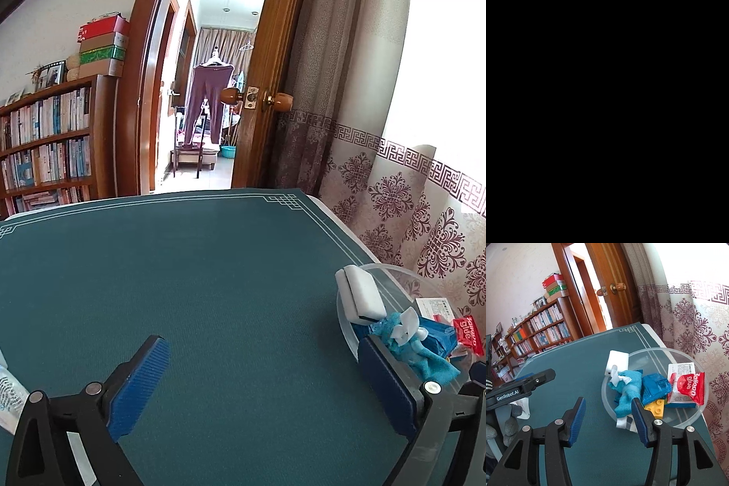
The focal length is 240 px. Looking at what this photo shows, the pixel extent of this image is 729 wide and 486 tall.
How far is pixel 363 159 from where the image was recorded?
0.679m

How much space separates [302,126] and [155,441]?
0.915 m

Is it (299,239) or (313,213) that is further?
(313,213)

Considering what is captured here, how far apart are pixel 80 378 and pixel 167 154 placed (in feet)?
10.011

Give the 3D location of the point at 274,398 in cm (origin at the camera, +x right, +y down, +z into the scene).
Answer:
(2.6, 13.7, 18.1)

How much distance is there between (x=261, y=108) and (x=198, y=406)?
0.615 m

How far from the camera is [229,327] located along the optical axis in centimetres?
24.3

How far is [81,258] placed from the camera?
0.295 meters

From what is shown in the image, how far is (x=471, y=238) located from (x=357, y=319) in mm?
296

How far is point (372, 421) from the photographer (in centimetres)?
15.7

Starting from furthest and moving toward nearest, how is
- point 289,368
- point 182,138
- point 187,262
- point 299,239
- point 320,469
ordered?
1. point 182,138
2. point 299,239
3. point 187,262
4. point 289,368
5. point 320,469

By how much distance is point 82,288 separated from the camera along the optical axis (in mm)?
253

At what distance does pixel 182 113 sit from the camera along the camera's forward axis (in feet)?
8.251

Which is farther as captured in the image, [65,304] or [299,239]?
[299,239]

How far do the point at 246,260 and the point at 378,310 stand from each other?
0.188m

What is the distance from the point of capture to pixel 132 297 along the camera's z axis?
0.841ft

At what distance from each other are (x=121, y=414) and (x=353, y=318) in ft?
0.709

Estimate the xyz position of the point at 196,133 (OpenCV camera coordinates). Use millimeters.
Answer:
(-553, -1277, 2580)

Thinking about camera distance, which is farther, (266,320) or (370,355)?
(266,320)

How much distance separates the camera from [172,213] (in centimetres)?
41.8

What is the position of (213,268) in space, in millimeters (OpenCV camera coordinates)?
(-39, 33, 315)

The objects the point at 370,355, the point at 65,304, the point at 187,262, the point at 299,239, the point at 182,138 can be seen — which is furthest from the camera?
the point at 182,138

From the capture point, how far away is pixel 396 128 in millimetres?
458
